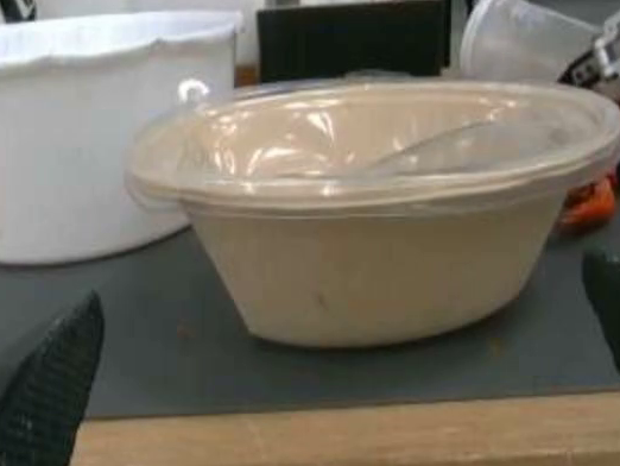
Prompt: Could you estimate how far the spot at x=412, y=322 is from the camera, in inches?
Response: about 8.9 inches

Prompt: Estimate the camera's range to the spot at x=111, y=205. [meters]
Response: about 0.315 meters

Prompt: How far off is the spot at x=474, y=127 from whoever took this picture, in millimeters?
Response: about 284 millimeters

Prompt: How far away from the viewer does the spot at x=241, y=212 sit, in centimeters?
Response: about 18.5 centimeters

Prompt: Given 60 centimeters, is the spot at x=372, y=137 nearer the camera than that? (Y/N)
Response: Y

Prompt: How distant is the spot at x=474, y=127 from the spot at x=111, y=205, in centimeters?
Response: about 19.3 centimeters

